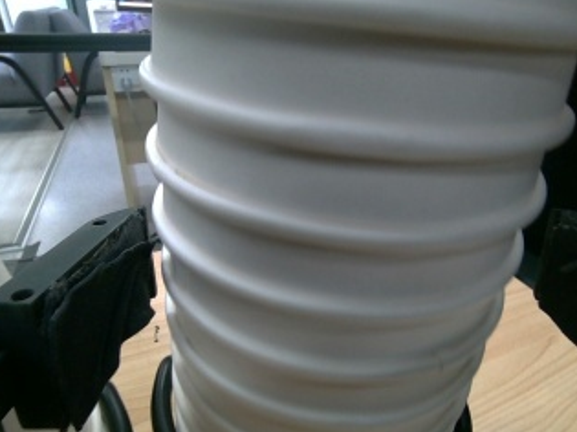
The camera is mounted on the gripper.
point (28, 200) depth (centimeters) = 191.8
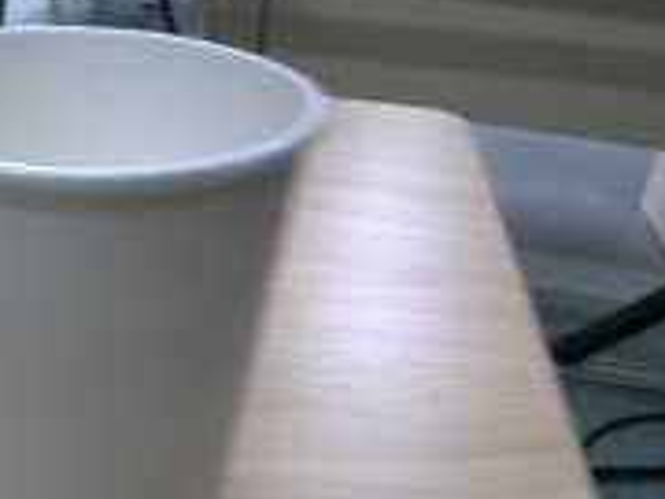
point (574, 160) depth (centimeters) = 270.4
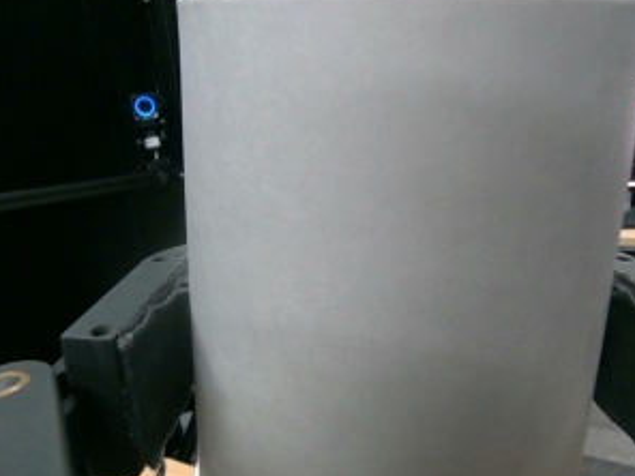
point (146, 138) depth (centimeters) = 141.5
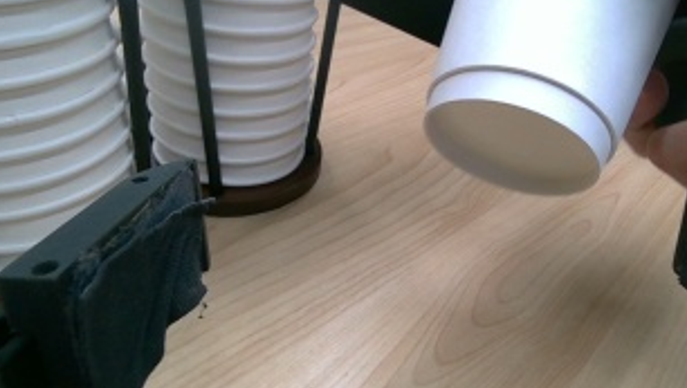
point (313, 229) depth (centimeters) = 26.7
